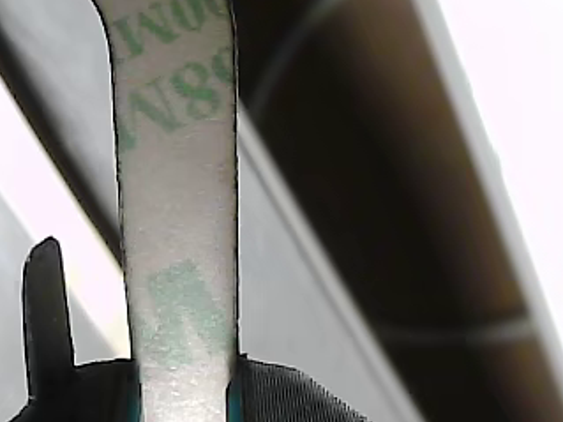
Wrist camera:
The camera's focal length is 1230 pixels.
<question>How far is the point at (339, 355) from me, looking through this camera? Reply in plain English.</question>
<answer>The range from the camera to the point at (339, 355) is 11.7 in.</answer>
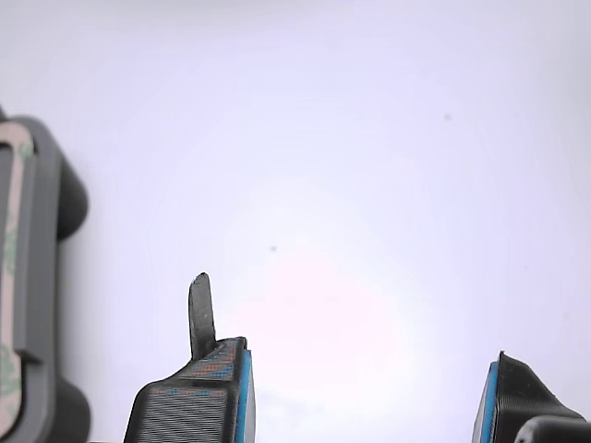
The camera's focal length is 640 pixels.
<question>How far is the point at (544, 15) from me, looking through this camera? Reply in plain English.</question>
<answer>The range from the camera to the point at (544, 15) is 14.7 in.</answer>
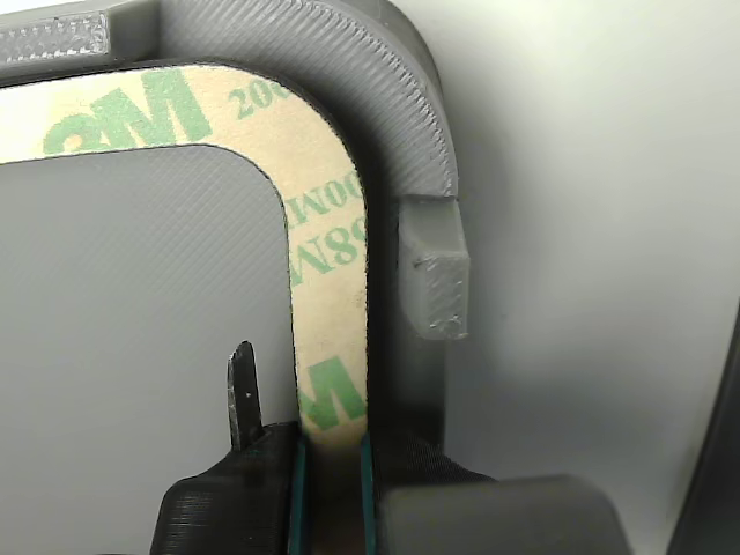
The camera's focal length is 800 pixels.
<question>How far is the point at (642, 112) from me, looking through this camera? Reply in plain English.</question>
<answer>The range from the camera to the point at (642, 112) is 6.4 in.</answer>
